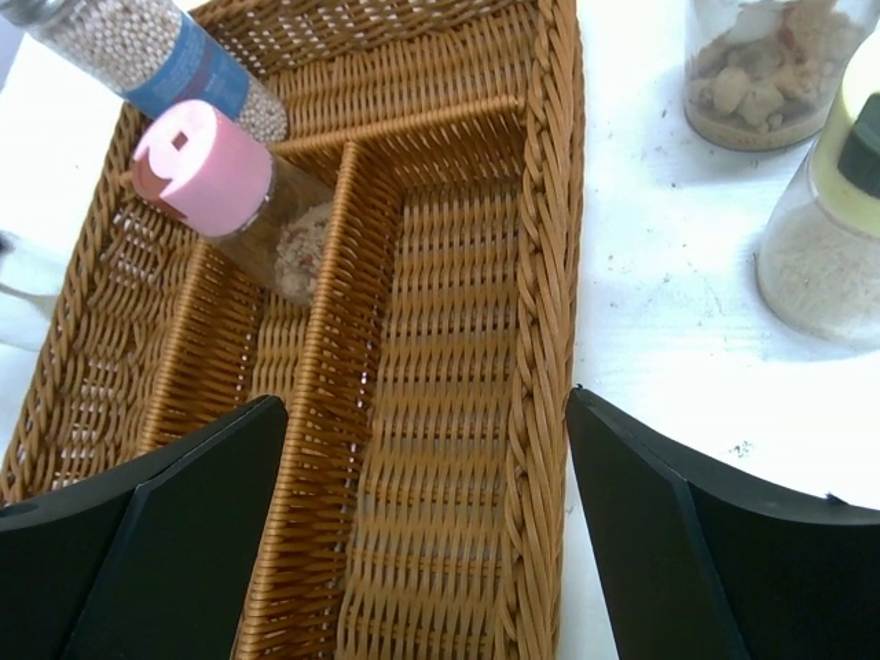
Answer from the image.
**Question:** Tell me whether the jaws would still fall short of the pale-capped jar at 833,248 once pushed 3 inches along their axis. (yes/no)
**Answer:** no

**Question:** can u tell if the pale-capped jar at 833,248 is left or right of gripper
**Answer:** right

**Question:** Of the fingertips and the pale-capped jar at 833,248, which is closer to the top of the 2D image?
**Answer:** the pale-capped jar at 833,248

